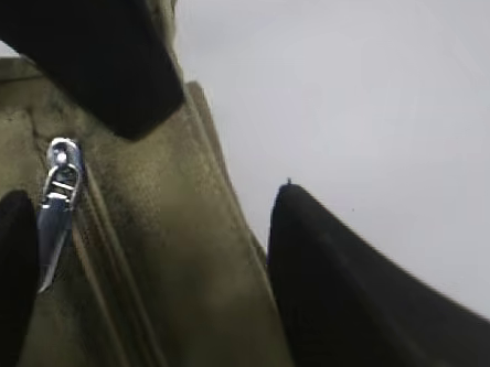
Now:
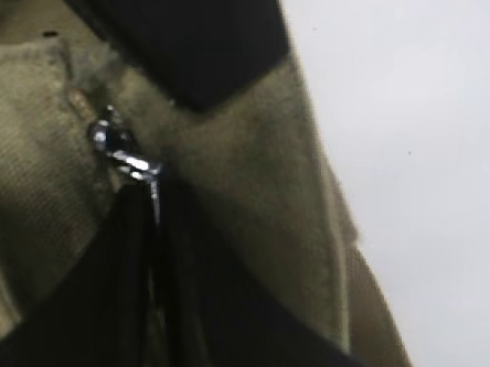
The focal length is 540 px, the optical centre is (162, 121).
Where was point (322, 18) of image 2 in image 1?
[267, 93]
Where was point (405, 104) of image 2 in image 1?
[346, 164]
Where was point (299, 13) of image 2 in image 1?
[247, 90]
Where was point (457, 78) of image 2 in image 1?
[388, 139]
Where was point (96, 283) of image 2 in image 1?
on the gripper
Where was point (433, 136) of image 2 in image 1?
[373, 191]
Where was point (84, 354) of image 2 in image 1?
on the gripper
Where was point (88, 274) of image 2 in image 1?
on the gripper
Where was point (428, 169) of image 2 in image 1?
[372, 220]
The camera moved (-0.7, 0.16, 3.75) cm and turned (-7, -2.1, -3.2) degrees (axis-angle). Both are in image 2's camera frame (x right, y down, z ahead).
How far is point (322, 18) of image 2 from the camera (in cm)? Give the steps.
Match in image 1: (267, 93)
Lens distortion: small
With the camera's turn undone = (267, 93) rotated by (7, 2.1, 3.2) degrees = (293, 32)
Parallax in x = 293 - 322 = -29 px
Pixels from centre = 293 - 162 = 131 px
Depth = (focal length × move right - pixels from centre × move ahead) / parallax = (540 × (-0.7) - 131 × 3.75) / (-29) = (-378 - 491.25) / (-29) = -869.25 / (-29) = 30.0 cm
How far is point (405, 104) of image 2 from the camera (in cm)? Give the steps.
Match in image 1: (346, 164)
Lens distortion: small
With the camera's turn undone = (346, 164) rotated by (7, 2.1, 3.2) degrees = (367, 109)
Parallax in x = 367 - 405 = -38 px
Pixels from centre = 367 - 162 = 205 px
Depth = (focal length × move right - pixels from centre × move ahead) / parallax = (540 × (-0.7) - 205 × 3.75) / (-38) = (-378 - 768.75) / (-38) = -1146.75 / (-38) = 30.2 cm
